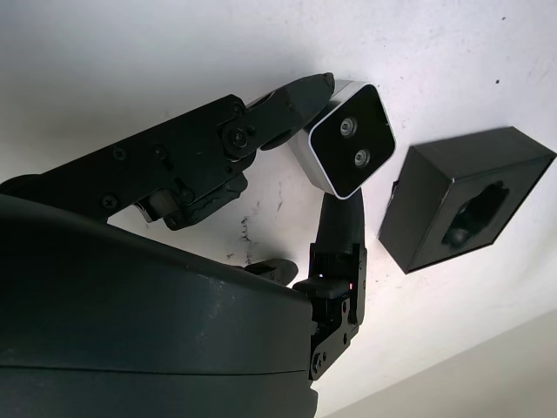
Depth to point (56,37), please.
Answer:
roughly 11.1 centimeters
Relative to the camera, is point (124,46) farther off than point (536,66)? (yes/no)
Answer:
no
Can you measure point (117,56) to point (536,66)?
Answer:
roughly 23.2 centimeters
